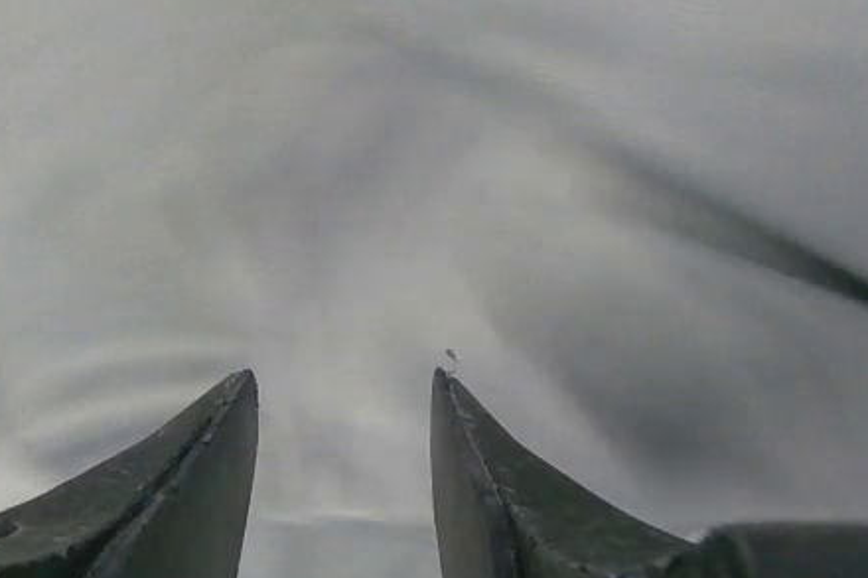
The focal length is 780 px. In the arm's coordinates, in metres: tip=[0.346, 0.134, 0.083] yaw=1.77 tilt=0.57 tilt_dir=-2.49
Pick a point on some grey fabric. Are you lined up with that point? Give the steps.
Grey fabric: pixel (131, 113)
Going straight down, the gripper lands at: (418, 279)
Offset right in the picture ≈ -0.082 m
Offset up in the picture ≈ 0.041 m
Picture right, in the arm's axes = (cos(yaw), sin(yaw)) = (cos(1.77), sin(1.77)) = (-0.198, 0.980)
Picture up, in the arm's axes = (-sin(yaw), cos(yaw)) = (-0.980, -0.198)
Move = offset right × picture right + offset up × picture up = -0.082 × (-0.198, 0.980) + 0.041 × (-0.980, -0.198) = (-0.024, -0.088) m
Goal = tip + move = (0.346, 0.134) + (-0.024, -0.088) = (0.322, 0.046) m
Distance to move = √((-0.024)² + (-0.088)²) = 0.091 m
Lined up (within 0.02 m)? 0.091 ≥ 0.02, so no
